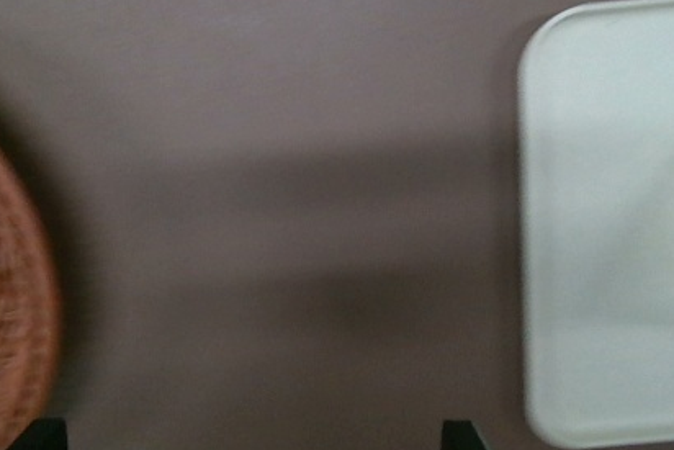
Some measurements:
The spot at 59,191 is 0.000 metres above the work surface.
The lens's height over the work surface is 0.359 metres.
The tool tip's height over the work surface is 0.215 metres.
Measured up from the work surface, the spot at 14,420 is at 0.056 metres.
